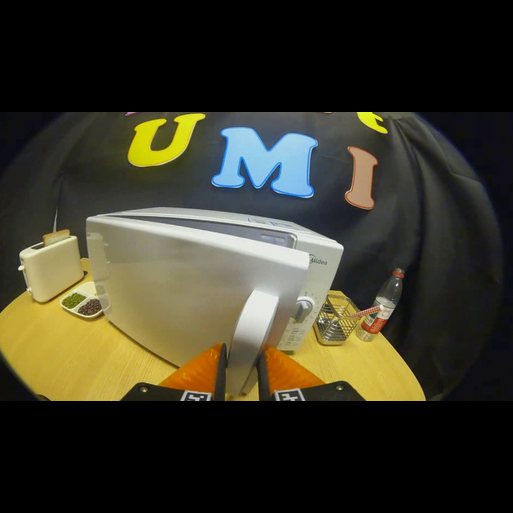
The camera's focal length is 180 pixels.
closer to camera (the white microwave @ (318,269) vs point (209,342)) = point (209,342)
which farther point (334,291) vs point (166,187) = point (334,291)
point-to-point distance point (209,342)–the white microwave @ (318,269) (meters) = 0.161
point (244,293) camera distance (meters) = 0.128
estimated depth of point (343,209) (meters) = 0.559
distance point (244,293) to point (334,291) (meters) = 0.580
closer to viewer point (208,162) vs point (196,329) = point (196,329)
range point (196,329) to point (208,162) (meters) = 0.589
